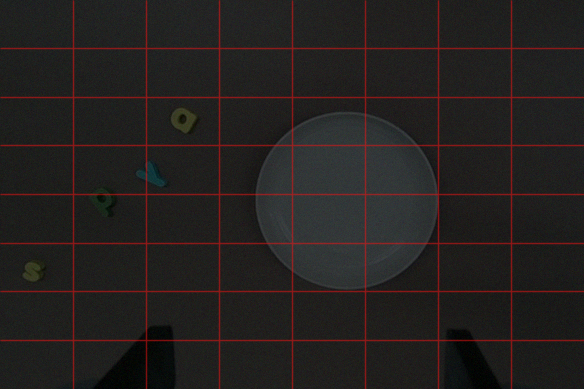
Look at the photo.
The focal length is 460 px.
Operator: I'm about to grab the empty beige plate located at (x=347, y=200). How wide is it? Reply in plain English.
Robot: The physical width of the empty beige plate located at (x=347, y=200) comes out to 201 mm.
